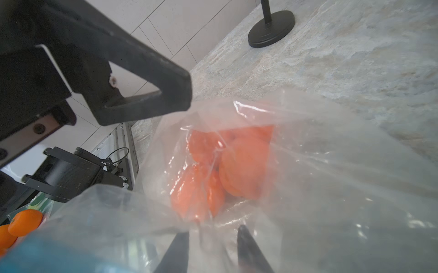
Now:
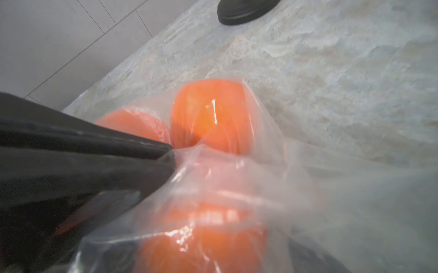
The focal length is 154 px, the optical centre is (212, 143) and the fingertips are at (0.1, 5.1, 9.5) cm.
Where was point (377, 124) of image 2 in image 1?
[353, 95]
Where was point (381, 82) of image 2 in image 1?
[357, 72]
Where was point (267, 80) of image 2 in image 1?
[288, 80]
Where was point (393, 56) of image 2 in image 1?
[365, 57]
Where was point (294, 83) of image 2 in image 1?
[305, 79]
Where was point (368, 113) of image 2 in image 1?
[348, 90]
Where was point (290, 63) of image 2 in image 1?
[302, 68]
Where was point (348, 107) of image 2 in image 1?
[337, 88]
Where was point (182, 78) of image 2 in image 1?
[228, 86]
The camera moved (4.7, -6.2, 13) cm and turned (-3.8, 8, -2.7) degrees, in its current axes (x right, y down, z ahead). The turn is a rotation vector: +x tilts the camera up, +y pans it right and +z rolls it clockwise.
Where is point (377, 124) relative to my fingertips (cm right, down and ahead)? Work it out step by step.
In image 1: (353, 95)
Lens distortion: small
With the camera's turn undone = (353, 95) rotated by (3.8, -8, 2.7) degrees = (322, 95)
Parallax in x = 322 - 377 = -55 px
Pixels from centre = 322 - 212 = 110 px
Depth = (focal length · move right - pixels from centre · move ahead) / parallax = (154 · 4.7 - 110 · 13) / (-55) = (723.8 - 1430) / (-55) = -706.2 / (-55) = 12.8 cm
Right of the camera = (x - centre x) · depth / focal length = (377 - 212) · 12.8 / 154 = 13.7 cm
Down from the camera = (y - centre y) · depth / focal length = (124 - 143) · 12.8 / 154 = -1.6 cm
From the fingertips = (right, down, depth) - fingertips = (13.7, -1.6, 12.8) - (0.1, 5.1, 9.5) = (13.6, -6.7, 3.3) cm
Between the fingers? no
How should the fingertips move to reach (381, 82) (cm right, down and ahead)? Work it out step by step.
In image 1: (357, 72)
Lens distortion: small
With the camera's turn undone = (357, 72) rotated by (3.8, -8, 2.7) degrees = (327, 74)
Parallax in x = 327 - 381 = -54 px
Pixels from centre = 327 - 212 = 115 px
Depth = (focal length · move right - pixels from centre · move ahead) / parallax = (154 · 4.7 - 115 · 13) / (-54) = (723.8 - 1495) / (-54) = -771.2 / (-54) = 14.3 cm
Right of the camera ≈ 15.7 cm
Down from the camera ≈ -5.4 cm
From the fingertips = (right, down, depth) - fingertips = (15.7, -5.4, 14.3) - (0.1, 5.1, 9.5) = (15.6, -10.5, 4.8) cm
Between the fingers? no
